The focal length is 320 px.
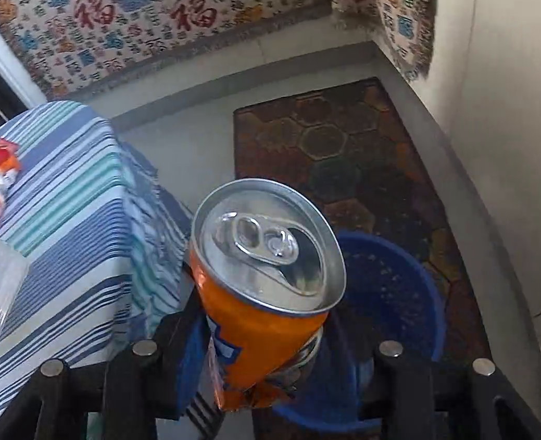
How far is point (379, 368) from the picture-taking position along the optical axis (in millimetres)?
71

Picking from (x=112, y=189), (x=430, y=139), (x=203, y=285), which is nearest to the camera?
(x=203, y=285)

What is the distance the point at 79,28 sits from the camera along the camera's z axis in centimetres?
63.4

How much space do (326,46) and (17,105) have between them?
0.98m

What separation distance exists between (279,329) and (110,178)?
9.63 inches

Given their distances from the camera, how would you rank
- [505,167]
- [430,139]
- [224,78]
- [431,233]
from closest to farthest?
[505,167] → [431,233] → [430,139] → [224,78]

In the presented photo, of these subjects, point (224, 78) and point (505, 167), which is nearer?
point (505, 167)

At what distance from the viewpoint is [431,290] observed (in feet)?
1.13

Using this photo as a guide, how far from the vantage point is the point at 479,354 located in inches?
18.89

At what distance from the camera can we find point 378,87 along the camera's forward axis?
88.8 centimetres

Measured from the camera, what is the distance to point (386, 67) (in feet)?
3.03

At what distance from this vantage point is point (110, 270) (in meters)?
0.22

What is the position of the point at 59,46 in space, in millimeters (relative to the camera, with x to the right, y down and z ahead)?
(-594, -477, 657)

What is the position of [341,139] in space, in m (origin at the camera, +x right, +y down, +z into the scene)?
(0.186, -0.210, 0.811)

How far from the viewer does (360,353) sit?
76 millimetres

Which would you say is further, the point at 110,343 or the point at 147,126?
the point at 147,126

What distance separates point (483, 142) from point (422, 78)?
0.24 meters

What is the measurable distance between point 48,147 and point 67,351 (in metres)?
0.27

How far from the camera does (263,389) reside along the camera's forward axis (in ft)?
0.36

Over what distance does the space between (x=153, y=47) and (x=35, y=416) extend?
0.91 meters

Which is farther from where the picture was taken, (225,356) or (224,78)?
(224,78)

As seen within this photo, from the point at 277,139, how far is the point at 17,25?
841 mm

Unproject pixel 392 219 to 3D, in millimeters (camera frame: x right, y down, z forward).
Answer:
(266, 1, 667)
